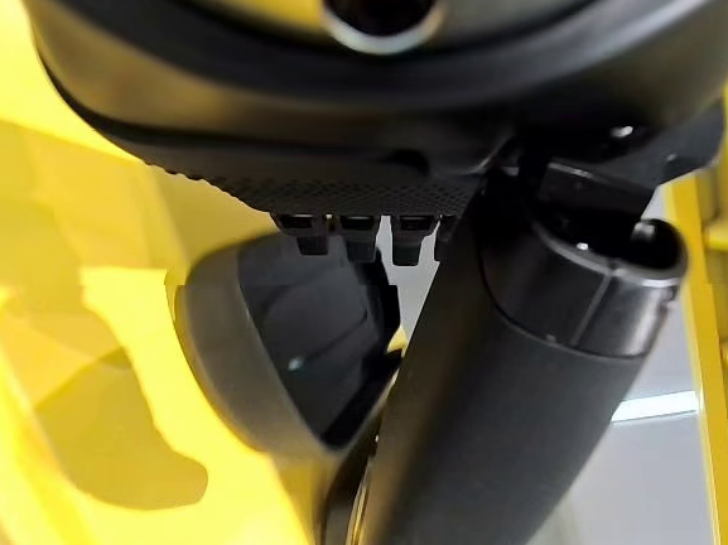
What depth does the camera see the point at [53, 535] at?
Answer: 0.116 metres
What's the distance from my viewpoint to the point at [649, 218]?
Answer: 0.055 metres
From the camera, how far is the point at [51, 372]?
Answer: 0.124 metres
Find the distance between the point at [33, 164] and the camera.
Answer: 0.134 metres
